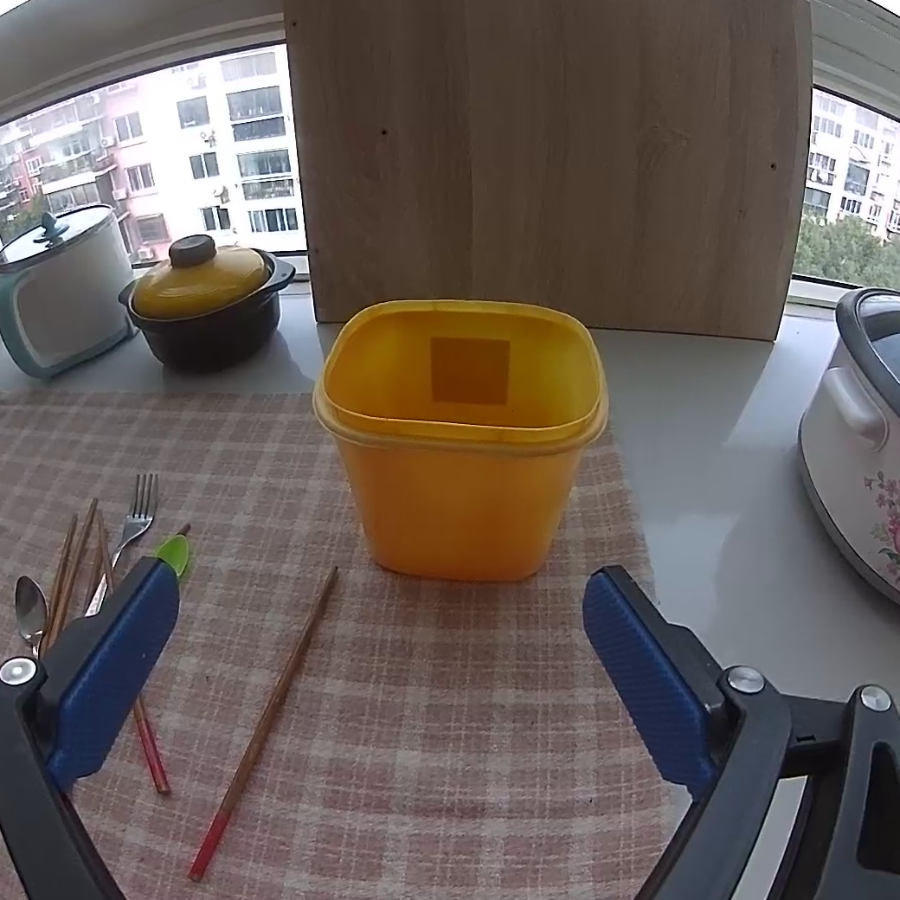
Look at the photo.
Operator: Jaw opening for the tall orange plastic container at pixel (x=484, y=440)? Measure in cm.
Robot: 11.7 cm
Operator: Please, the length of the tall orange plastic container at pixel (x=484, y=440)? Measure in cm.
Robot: 17.1 cm
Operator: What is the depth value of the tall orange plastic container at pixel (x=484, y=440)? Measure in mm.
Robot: 228 mm
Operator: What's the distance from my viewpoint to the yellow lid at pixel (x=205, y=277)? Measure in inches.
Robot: 19.6 in
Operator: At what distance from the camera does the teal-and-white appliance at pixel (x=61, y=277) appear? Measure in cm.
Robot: 50.8 cm
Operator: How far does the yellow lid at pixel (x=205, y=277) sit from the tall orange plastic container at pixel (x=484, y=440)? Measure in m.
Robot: 0.374 m
